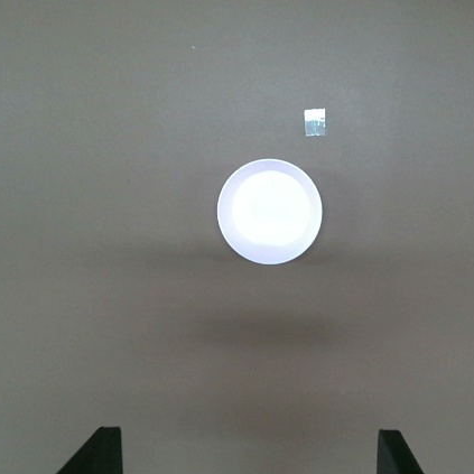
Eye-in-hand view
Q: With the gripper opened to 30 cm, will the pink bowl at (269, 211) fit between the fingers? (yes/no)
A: yes
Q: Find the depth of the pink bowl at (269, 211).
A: The distance between the lens and the pink bowl at (269, 211) is 53.9 cm.
